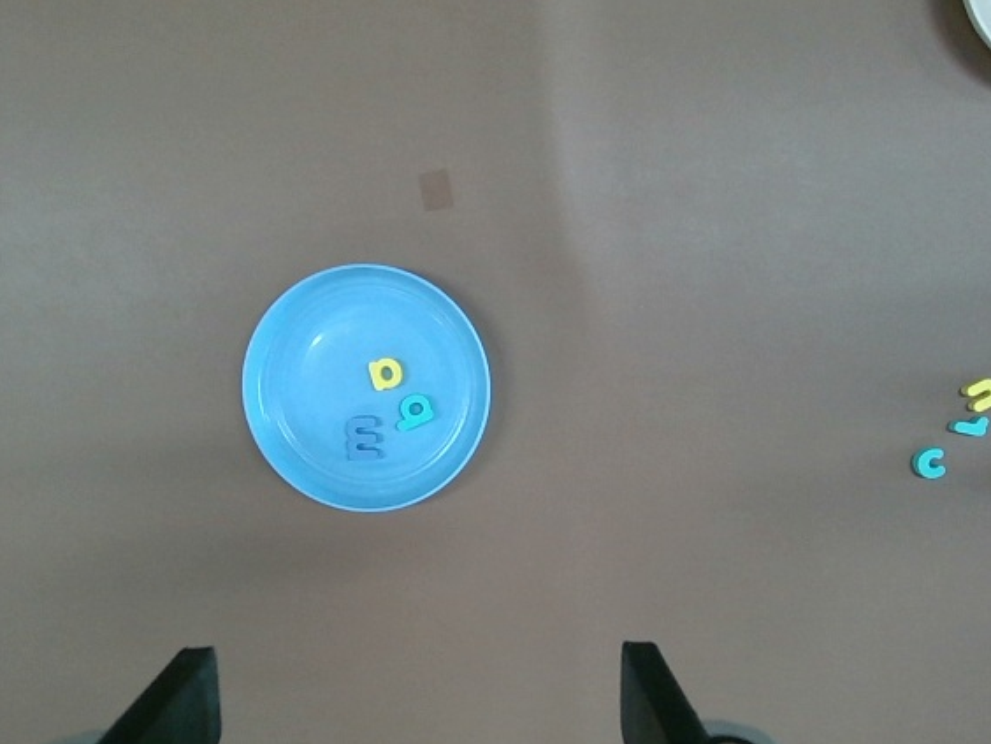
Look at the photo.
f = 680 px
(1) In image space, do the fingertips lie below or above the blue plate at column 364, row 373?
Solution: The fingertips appear below the blue plate at column 364, row 373 in the photo.
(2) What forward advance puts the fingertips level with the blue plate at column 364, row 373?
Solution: Around 40.0 cm forward.
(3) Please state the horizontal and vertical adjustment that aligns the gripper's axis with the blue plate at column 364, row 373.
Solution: The in-plane displacement from the gripper axis to the blue plate at column 364, row 373 amounts to 7.3 cm to the left and 4.9 cm up.
